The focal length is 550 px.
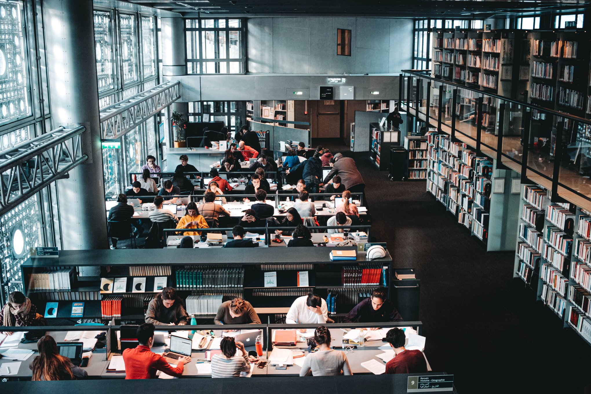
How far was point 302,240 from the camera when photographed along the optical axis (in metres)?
7.57

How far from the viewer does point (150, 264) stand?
6664mm

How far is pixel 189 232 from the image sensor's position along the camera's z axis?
854 cm

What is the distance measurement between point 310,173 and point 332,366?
25.2 ft

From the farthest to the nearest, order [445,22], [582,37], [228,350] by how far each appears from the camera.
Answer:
[445,22] → [582,37] → [228,350]

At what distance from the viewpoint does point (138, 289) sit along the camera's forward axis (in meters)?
6.74

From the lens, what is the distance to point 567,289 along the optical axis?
294 inches

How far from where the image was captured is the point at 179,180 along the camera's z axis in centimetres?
1131

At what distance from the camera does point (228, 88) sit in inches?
698

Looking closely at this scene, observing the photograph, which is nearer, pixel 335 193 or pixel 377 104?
pixel 335 193

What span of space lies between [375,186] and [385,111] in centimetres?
445

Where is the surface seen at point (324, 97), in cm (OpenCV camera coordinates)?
(94, -330, 1823)

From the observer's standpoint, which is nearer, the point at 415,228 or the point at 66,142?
the point at 66,142

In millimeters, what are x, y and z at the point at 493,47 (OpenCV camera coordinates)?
(4065, -3076, 11336)

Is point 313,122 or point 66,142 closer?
point 66,142

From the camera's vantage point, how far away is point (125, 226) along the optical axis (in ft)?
31.1

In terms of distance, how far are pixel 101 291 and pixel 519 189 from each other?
7.22 meters

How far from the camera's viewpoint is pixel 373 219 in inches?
479

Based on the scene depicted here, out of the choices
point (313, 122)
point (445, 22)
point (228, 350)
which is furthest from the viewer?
point (313, 122)

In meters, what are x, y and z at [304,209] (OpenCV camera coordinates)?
(0.15, 0.22, 9.27)

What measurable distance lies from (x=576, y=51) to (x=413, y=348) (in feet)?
20.4

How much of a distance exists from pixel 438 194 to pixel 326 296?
745cm

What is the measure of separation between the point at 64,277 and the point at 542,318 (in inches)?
255
